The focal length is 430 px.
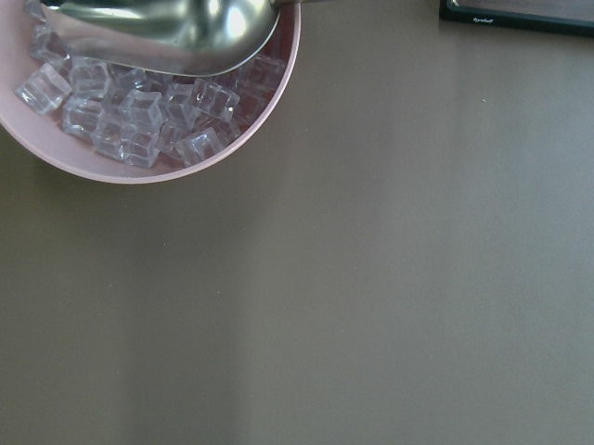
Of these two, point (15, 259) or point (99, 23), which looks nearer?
point (99, 23)

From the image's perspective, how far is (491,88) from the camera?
1.156 feet

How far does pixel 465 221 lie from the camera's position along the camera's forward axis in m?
0.35

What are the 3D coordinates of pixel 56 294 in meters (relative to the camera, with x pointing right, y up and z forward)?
(-0.193, -0.058, 0.341)

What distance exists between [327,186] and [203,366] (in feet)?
0.57

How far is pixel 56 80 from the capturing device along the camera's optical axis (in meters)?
0.29

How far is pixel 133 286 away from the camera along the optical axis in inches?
13.49

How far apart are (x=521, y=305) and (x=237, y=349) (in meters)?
0.23

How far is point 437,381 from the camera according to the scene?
345mm

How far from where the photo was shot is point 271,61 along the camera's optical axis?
277mm

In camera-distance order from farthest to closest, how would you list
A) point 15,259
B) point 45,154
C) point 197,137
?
point 15,259 → point 197,137 → point 45,154

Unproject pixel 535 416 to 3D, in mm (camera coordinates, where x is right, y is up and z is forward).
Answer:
(191, -158, 345)

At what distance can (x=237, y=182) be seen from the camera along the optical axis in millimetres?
347

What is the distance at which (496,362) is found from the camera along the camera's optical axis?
0.35 m

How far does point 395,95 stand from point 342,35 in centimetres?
6.6

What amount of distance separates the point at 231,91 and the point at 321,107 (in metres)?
0.09

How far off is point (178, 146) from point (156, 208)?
2.87 inches

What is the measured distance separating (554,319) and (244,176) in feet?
0.91

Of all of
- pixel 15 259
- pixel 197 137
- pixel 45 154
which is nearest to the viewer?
pixel 45 154

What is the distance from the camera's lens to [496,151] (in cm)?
35.1

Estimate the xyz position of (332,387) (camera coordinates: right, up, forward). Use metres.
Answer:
(0.028, -0.134, 0.343)

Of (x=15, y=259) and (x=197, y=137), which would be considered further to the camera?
(x=15, y=259)

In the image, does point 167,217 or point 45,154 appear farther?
point 167,217
